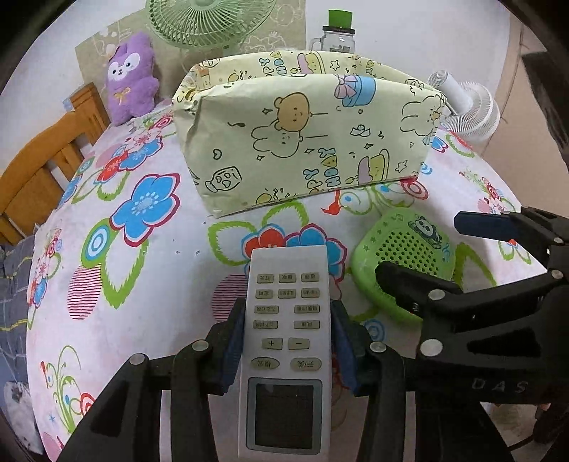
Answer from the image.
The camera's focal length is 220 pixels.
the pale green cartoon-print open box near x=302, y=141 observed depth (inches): 5
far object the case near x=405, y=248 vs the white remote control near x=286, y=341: case
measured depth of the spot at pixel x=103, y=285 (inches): 5
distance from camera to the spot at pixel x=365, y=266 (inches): 5
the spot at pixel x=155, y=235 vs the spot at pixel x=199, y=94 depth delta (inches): 3
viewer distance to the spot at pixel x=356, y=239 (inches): 6
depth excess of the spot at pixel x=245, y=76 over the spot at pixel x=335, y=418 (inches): 4
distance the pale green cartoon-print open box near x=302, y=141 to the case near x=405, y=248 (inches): 4
